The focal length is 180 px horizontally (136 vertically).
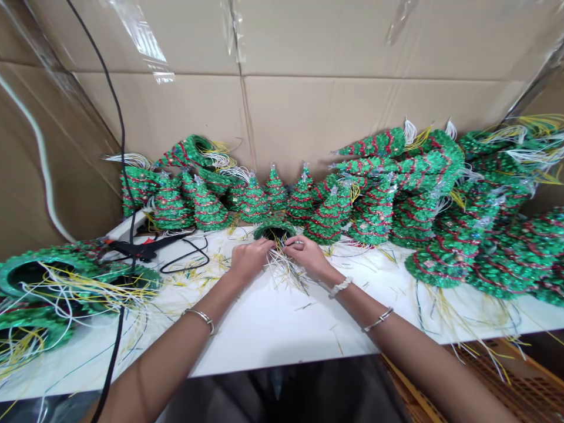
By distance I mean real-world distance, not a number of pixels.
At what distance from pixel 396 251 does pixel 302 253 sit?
26.4 centimetres

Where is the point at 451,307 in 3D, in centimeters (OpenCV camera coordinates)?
(30.3, 22.8, 31.8)

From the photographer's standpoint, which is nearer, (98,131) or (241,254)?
(241,254)

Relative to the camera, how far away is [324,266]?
1.100 ft

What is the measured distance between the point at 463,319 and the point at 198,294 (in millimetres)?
468

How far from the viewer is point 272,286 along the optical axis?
36.4 cm

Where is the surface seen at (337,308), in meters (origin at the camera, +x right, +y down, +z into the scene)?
(0.099, 0.231, 0.323)

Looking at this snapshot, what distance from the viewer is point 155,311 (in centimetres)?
31.4

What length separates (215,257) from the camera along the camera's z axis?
43.9 cm

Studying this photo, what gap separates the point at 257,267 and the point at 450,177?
0.549 metres

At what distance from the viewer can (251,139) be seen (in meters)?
0.527

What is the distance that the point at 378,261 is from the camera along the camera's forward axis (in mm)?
419

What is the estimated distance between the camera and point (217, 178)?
0.481 m

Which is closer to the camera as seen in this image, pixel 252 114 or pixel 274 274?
pixel 274 274

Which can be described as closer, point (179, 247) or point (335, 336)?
point (335, 336)

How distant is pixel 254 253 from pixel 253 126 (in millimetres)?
440

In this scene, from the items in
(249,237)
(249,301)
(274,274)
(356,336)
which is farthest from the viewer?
(249,237)

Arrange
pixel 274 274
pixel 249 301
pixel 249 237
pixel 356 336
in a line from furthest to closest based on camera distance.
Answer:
pixel 249 237 → pixel 274 274 → pixel 249 301 → pixel 356 336

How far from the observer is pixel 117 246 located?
432 millimetres

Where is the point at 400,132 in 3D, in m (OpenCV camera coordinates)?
(0.316, -0.279, 0.485)

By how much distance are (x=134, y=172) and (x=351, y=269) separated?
617mm

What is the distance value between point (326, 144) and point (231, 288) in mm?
558

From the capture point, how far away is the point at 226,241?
48.8cm
